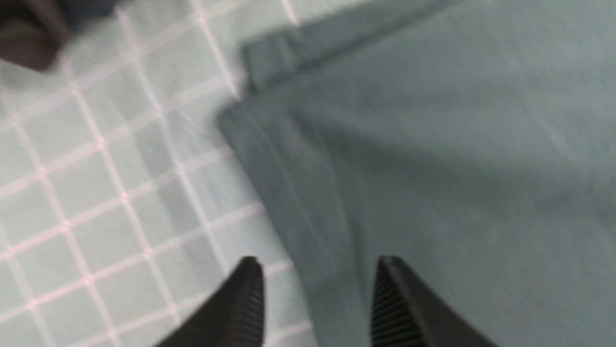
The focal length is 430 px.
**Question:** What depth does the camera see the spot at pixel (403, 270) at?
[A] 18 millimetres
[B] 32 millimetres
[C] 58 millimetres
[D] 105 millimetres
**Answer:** D

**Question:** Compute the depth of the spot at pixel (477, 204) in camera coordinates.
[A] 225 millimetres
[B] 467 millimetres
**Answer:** A

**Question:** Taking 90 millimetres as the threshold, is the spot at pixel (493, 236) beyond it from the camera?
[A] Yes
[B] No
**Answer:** A

